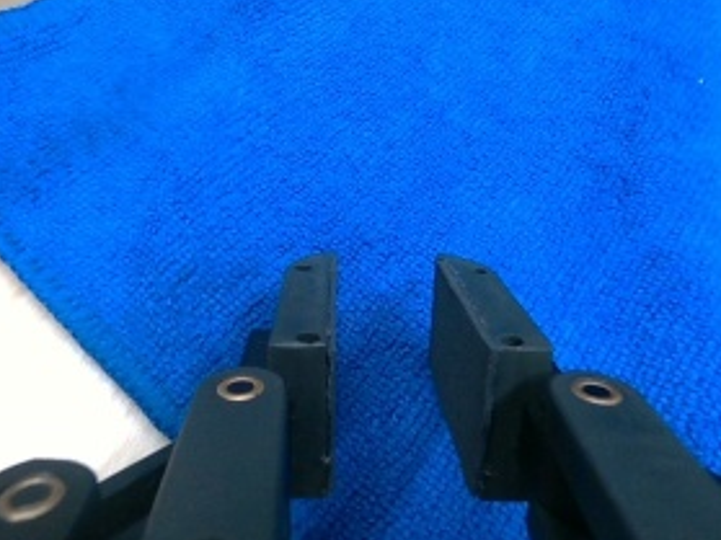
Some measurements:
> Could you work out the distance between pixel x=355, y=301 and pixel x=52, y=81 in m? Digits only.
0.088
> Depth estimate for the towel located at x=562, y=117, please. (Unit: m) Digits only.
0.172
> In this picture, how far from the camera is pixel x=381, y=231 in m? Digits only.
0.131
> How much farther from the camera is pixel x=487, y=104 than pixel x=355, y=301 in m? Digits only.
0.060
> Not the pixel distance, the real one: how far is the towel located at x=562, y=117 from pixel x=512, y=213 in m? Digits only.
0.048
> what's the real distance pixel x=37, y=215 to pixel x=487, y=104
(Unit: m) Digits only.
0.126
> Hey, which is nearer the camera, pixel x=37, y=215 or pixel x=293, y=78?
pixel x=37, y=215
